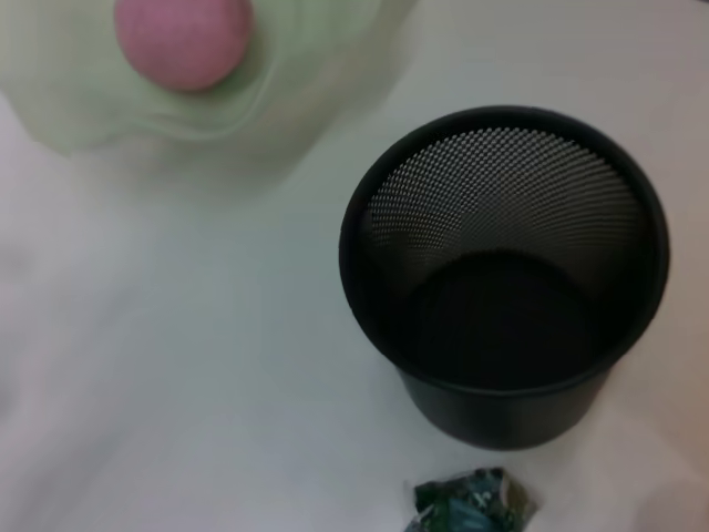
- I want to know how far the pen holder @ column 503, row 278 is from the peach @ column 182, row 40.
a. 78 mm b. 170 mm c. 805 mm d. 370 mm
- b.
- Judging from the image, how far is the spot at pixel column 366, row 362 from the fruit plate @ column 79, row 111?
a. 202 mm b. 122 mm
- a.
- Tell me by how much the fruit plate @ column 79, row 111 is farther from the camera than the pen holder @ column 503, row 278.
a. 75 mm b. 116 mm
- a.
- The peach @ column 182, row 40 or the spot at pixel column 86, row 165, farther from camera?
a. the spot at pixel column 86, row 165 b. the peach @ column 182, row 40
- a.
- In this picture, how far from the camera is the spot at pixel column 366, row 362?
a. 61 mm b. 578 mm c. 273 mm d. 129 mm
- c.
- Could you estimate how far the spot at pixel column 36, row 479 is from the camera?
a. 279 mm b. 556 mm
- a.
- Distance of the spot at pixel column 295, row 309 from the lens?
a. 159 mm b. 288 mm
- b.
